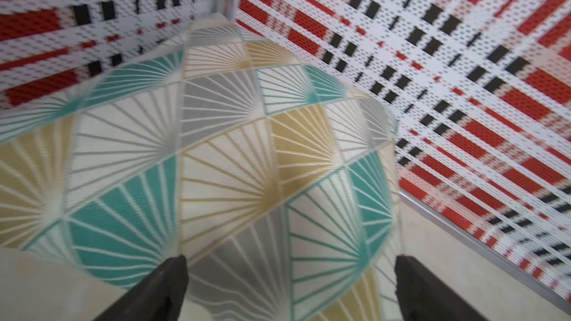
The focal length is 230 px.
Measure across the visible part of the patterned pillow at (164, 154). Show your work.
Physical size: about 31.7 cm
Endpoints: (31, 103), (398, 244)
Apparent size = sqrt((398 - 31)^2 + (244 - 103)^2) = 393 px
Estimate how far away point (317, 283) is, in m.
0.15
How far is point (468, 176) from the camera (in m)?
0.46
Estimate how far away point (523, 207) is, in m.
0.45
